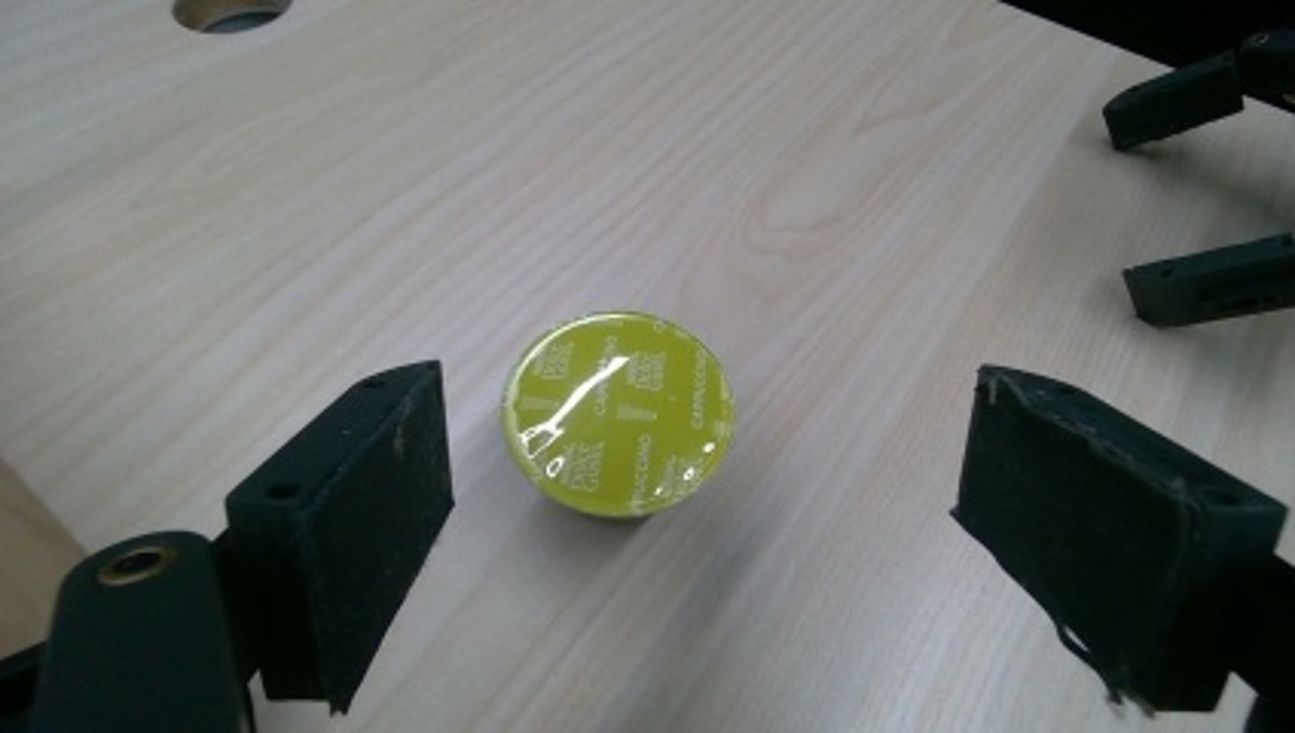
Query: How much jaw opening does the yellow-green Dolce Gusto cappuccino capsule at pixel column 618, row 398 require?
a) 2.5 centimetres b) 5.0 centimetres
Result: b
